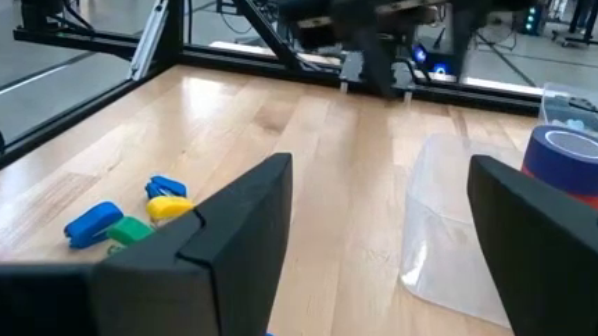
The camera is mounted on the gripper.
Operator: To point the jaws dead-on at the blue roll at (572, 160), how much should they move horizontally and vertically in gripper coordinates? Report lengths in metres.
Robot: right: 0.143 / down: 0.089
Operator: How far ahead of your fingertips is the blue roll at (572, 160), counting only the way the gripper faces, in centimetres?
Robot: 17.7
